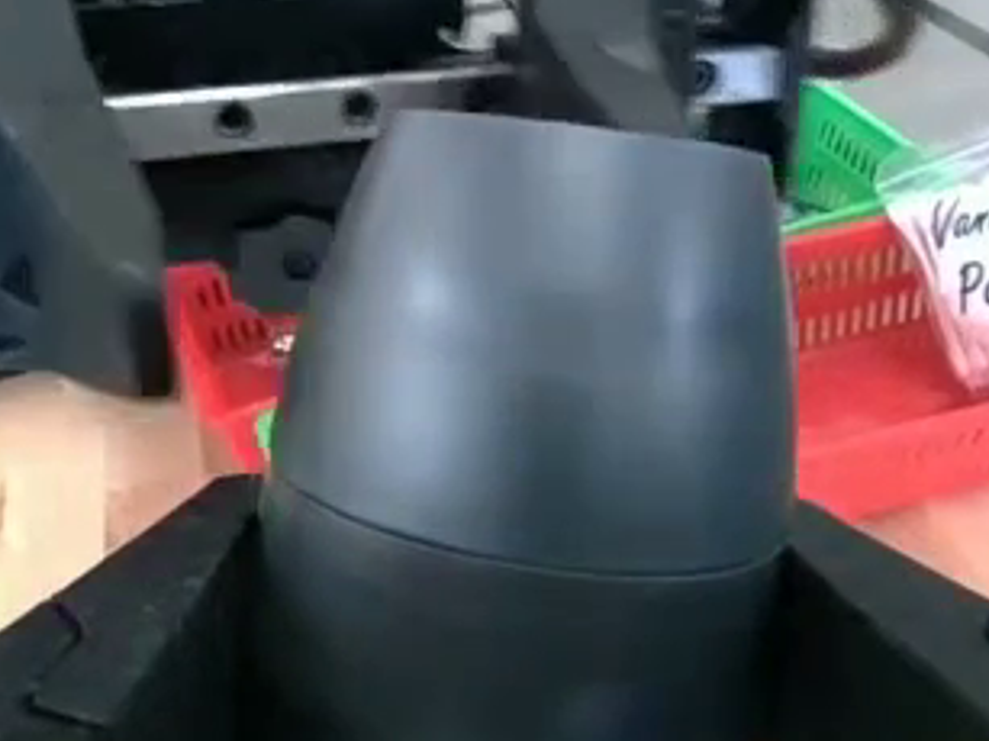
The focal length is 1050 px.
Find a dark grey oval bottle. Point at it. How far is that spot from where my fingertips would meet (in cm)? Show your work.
Where the fingertips would meet: at (492, 515), depth ≈ 10.9 cm
Dark grey oval bottle: at (523, 478), depth ≈ 7.1 cm
Forward = object depth − fingertip depth = 7.1 − 10.9 = -3.8 cm
Right of the fingertips ≈ -0.1 cm
Down from the fingertips ≈ -0.9 cm
Distance = √(forward² + right² + down²) = √((-3.8)² + (-0.1)² + (-0.9)²) = 3.9 cm
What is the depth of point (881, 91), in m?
2.423
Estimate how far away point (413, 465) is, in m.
0.074
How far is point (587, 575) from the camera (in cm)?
7.1
